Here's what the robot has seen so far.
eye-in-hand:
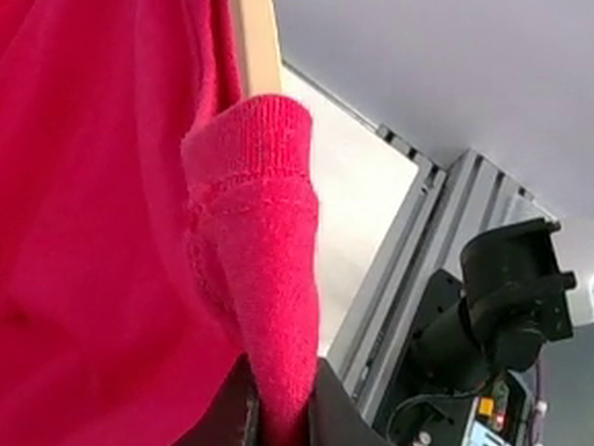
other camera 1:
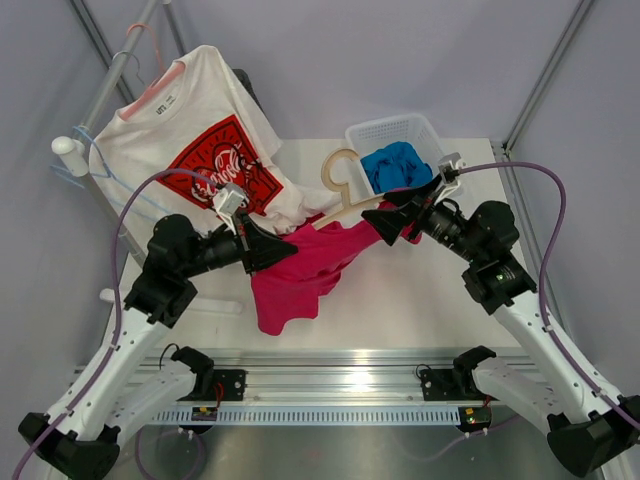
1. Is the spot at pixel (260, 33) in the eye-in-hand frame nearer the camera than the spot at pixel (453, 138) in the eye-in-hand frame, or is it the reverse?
The spot at pixel (260, 33) in the eye-in-hand frame
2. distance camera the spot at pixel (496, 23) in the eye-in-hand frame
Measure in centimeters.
80.5 cm
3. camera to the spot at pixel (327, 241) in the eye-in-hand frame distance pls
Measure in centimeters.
68.4 cm
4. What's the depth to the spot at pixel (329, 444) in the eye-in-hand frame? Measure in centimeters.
9.4 cm
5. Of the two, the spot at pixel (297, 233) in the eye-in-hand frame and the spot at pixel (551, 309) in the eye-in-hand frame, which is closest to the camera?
The spot at pixel (297, 233) in the eye-in-hand frame
